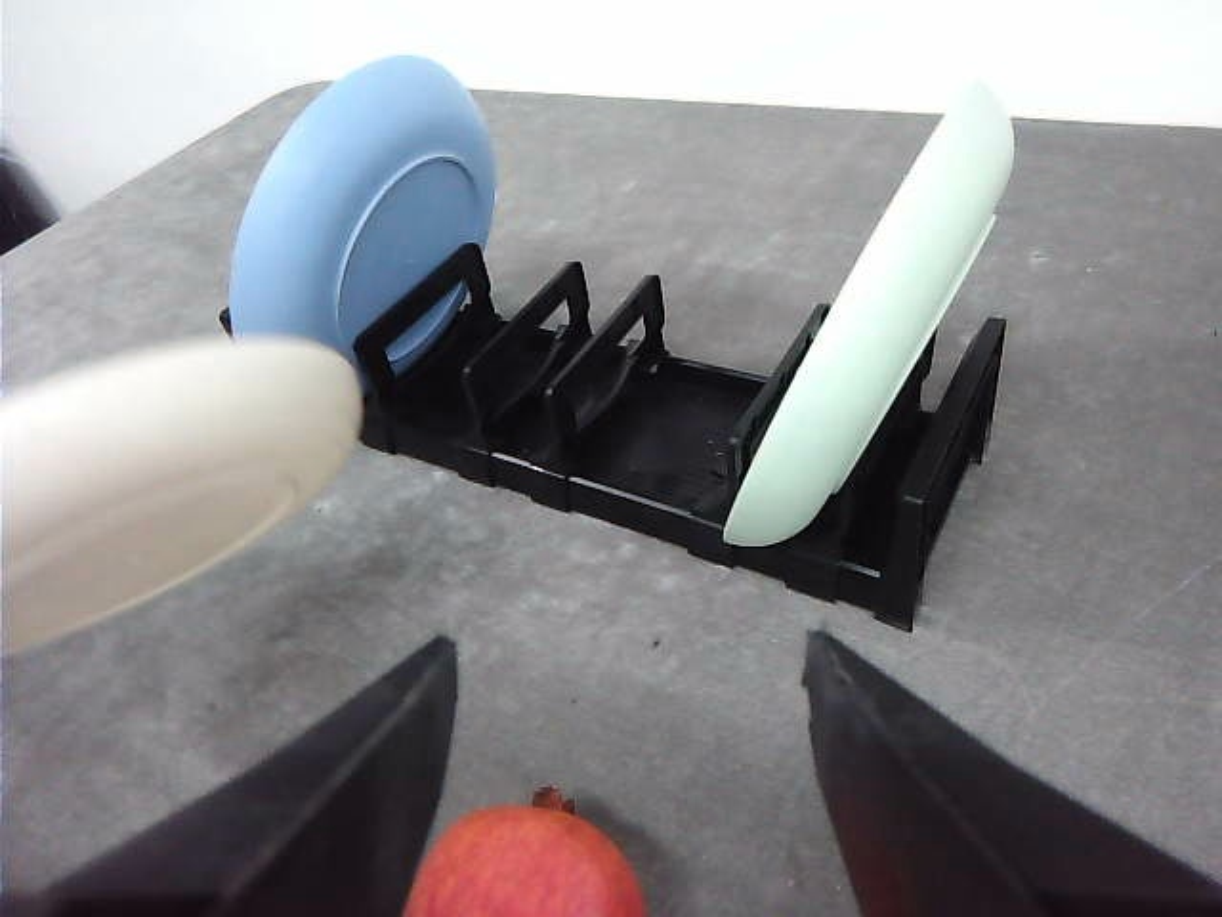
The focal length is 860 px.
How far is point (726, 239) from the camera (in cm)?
60.6
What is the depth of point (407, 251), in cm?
45.8
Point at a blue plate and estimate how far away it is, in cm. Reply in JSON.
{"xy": [375, 186], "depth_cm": 40.8}
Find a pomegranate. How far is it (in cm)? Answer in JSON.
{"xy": [506, 860], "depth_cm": 24.9}
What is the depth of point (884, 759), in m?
0.09
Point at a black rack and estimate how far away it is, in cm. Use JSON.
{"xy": [631, 434], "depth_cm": 46.9}
